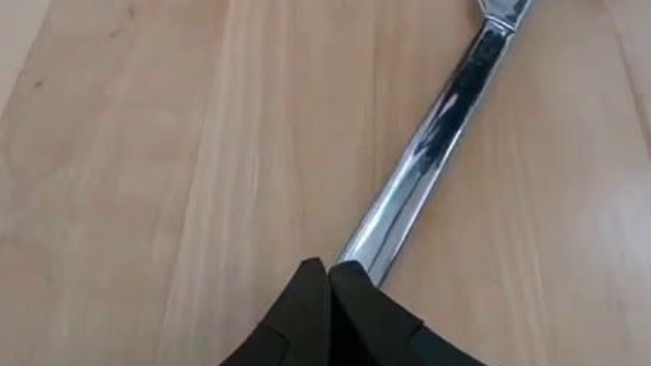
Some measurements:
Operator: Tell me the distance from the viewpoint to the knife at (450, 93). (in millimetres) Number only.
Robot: 160
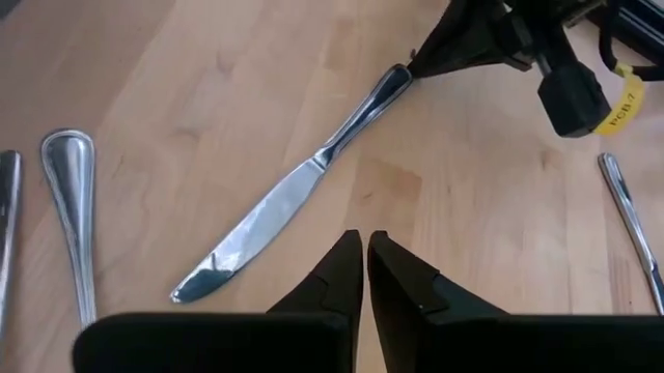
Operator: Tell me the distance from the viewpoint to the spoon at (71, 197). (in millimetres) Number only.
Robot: 155
